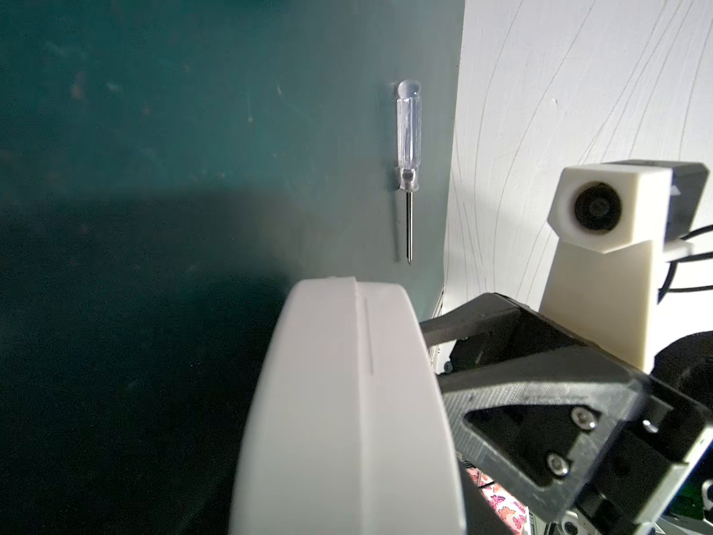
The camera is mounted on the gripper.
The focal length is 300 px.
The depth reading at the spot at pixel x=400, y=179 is 23.5 cm.
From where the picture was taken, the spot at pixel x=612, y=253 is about 13.4 cm away.
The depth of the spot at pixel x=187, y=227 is 7.2 cm.
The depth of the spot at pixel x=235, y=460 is 9.3 cm.
